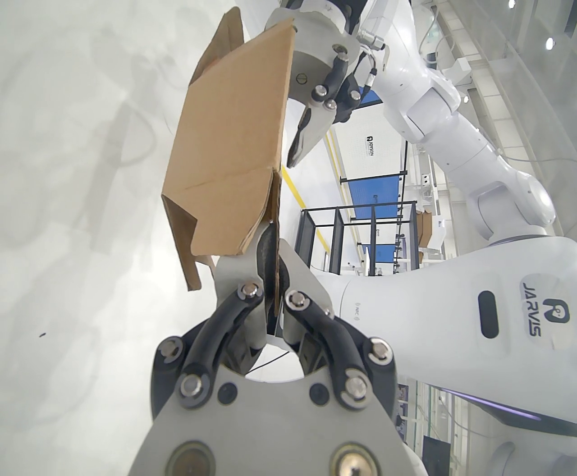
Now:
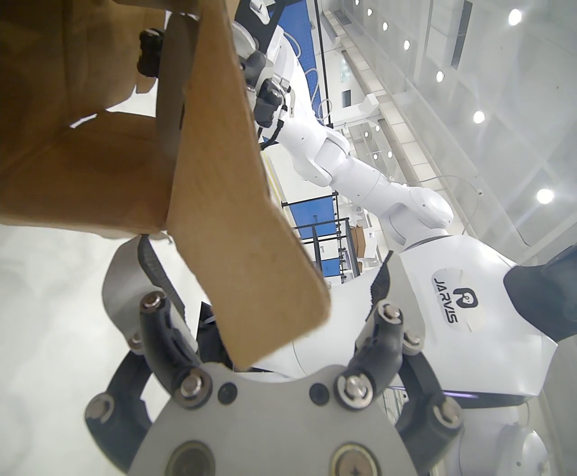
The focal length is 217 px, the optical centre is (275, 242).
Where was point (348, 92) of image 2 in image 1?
[433, 55]
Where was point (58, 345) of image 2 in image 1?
[136, 287]
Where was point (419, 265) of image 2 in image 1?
[506, 265]
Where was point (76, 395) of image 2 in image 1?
[147, 333]
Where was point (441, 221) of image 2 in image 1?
[542, 218]
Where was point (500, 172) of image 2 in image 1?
out of view
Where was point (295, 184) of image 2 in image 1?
[358, 158]
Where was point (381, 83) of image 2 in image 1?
[476, 46]
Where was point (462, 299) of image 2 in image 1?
[552, 312]
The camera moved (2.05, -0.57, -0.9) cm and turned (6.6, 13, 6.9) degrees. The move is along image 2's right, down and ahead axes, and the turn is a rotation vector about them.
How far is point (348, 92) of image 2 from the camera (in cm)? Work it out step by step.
Match in image 1: (433, 55)
Lens distortion: too large to triangulate
Depth by eye ≈ 539.1 cm
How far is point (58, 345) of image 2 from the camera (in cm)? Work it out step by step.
Match in image 1: (136, 287)
Lens distortion: too large to triangulate
Depth by eye ≈ 19.7 cm
